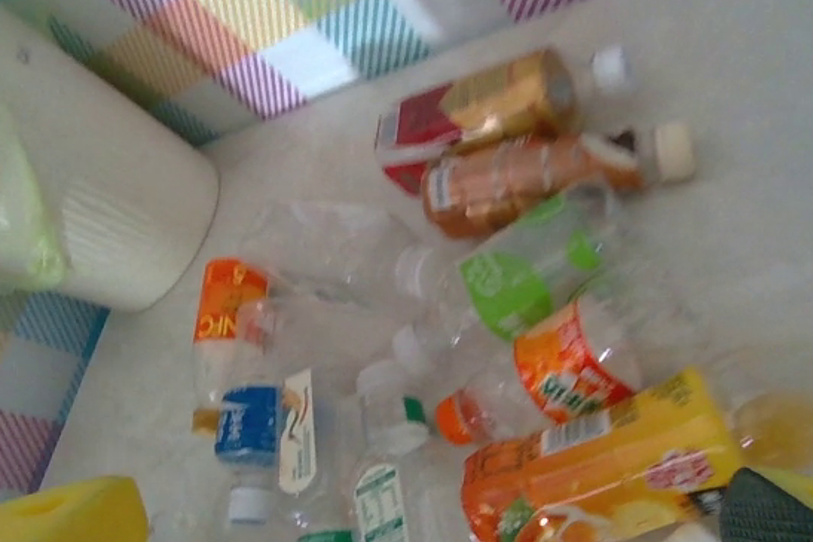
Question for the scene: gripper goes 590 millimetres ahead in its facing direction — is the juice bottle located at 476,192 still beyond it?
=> Nope
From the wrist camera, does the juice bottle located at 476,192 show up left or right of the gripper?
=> Right
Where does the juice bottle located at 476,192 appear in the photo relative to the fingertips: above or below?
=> Above
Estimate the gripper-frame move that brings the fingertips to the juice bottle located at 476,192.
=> Right 30 millimetres; down 38 millimetres; forward 286 millimetres
